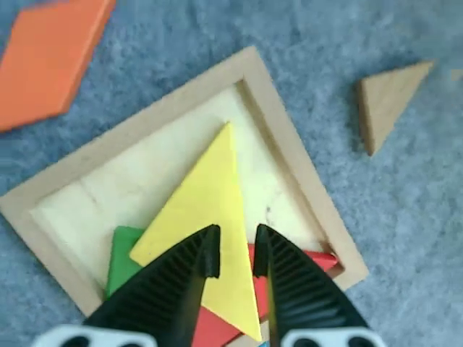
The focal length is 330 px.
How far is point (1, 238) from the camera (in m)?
0.137
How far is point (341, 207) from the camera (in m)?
0.156
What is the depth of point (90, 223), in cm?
13.9
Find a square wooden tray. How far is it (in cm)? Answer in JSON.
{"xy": [281, 137], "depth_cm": 13.6}
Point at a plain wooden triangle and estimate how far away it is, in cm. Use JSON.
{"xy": [383, 97], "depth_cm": 13.8}
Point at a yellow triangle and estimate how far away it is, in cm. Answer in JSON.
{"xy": [210, 202], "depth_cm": 13.5}
